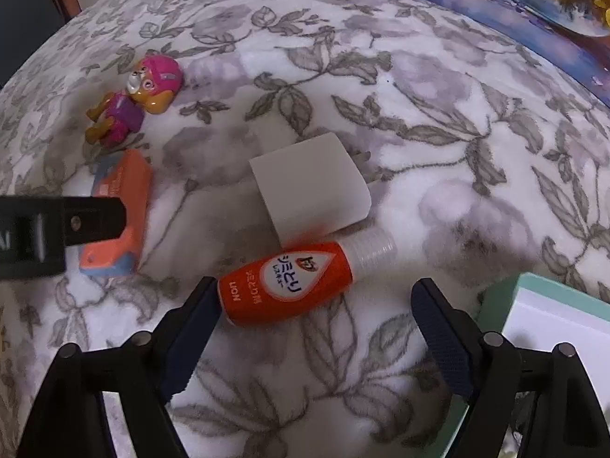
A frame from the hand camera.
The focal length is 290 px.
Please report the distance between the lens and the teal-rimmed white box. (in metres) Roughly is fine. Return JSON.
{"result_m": 0.10}
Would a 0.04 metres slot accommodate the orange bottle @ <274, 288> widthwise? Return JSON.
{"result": true}
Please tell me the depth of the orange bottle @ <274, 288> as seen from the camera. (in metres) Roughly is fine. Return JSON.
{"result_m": 0.10}
